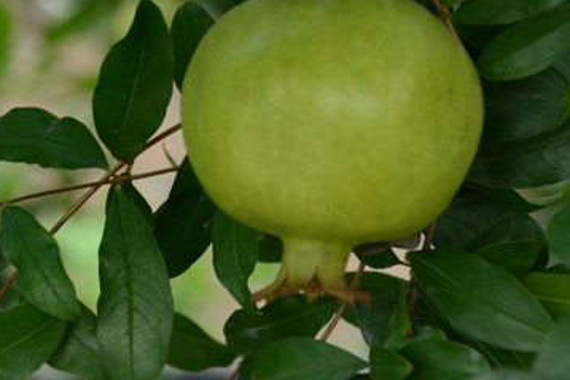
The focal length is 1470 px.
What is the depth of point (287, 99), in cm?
35.4
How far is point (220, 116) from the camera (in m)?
0.364
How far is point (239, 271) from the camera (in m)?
0.435
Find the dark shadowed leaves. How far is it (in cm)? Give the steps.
Location: (134, 83)
Endpoints: (117, 158), (155, 5)
Size in the image = sqrt((155 - 117)^2 + (158 - 5)^2) = 158 px
Physical size: about 4.8 cm
Distance = focal length * physical size / size in the image = 1470 * 4.8 / 158 = 44.7 cm
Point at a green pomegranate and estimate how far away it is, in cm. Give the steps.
Location: (331, 123)
Endpoints: (258, 298), (417, 5)
Size in the image = sqrt((417 - 258)^2 + (298 - 5)^2) = 333 px
Physical size: about 8.2 cm
Distance = focal length * physical size / size in the image = 1470 * 8.2 / 333 = 36.2 cm
